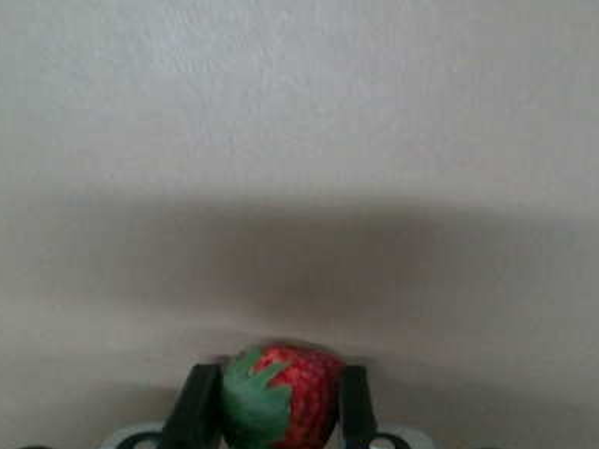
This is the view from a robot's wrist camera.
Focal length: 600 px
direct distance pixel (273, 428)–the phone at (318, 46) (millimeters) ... not in view
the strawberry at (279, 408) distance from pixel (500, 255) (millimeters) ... 71
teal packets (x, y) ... no teal packets visible
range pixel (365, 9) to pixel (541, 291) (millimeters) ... 89
